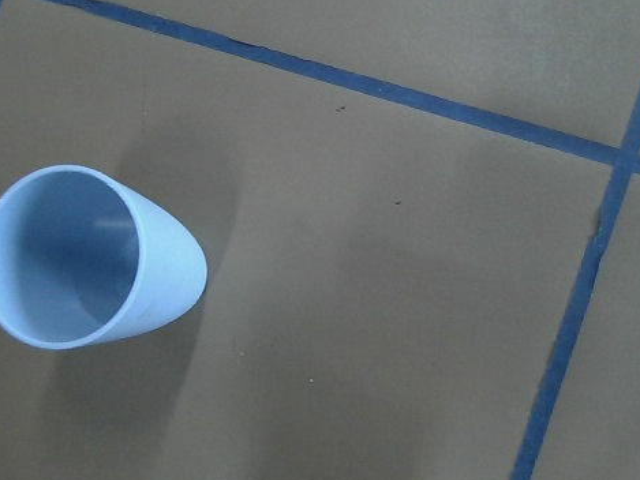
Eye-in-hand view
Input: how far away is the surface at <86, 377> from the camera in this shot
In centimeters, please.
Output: 37.5 cm
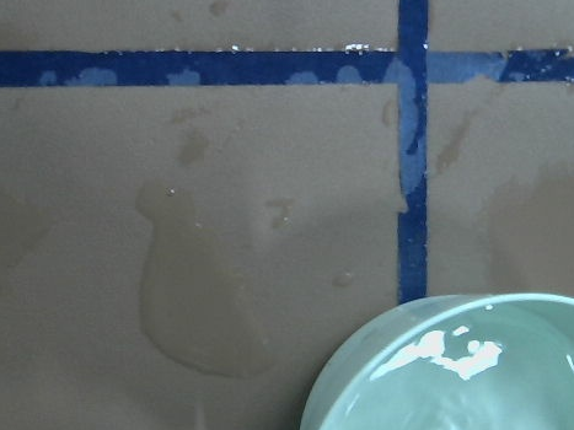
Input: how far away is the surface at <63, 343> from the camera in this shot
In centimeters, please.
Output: 17.0 cm
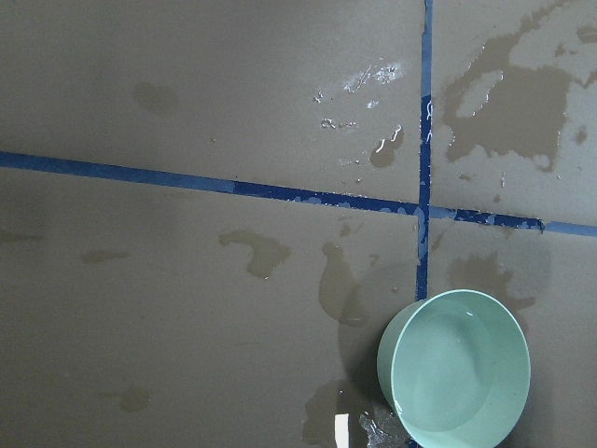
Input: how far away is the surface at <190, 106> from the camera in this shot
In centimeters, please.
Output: 31.6 cm
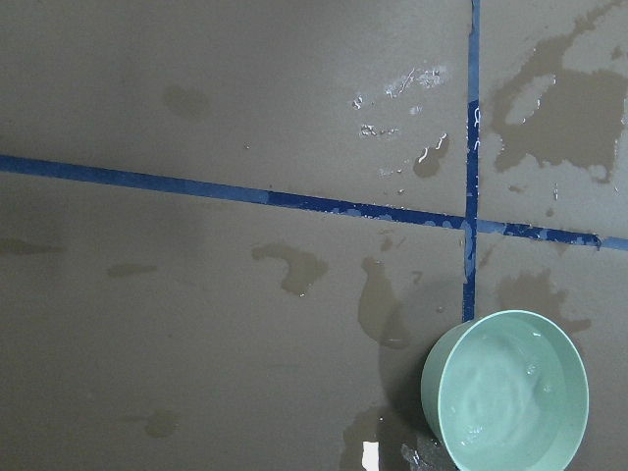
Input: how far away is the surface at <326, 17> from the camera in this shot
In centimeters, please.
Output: 34.0 cm
